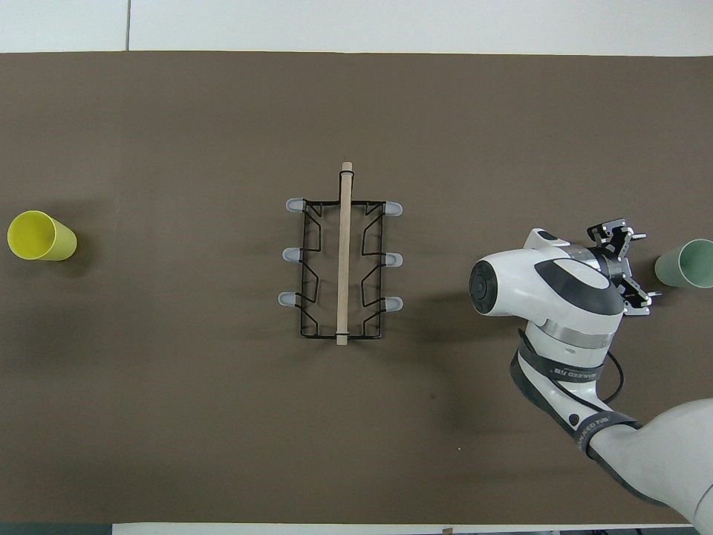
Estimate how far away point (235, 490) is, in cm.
81.6
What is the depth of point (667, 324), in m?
0.84
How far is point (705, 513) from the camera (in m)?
0.39
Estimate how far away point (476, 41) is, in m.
0.91
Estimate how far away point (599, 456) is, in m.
0.53
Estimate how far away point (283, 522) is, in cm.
81.4
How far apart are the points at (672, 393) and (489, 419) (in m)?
0.31
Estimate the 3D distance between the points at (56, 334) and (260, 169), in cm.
43.7
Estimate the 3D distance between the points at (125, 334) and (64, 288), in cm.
12.9
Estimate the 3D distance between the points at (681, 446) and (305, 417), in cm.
54.2
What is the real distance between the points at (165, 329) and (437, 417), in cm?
47.1
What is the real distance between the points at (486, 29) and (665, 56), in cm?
31.9
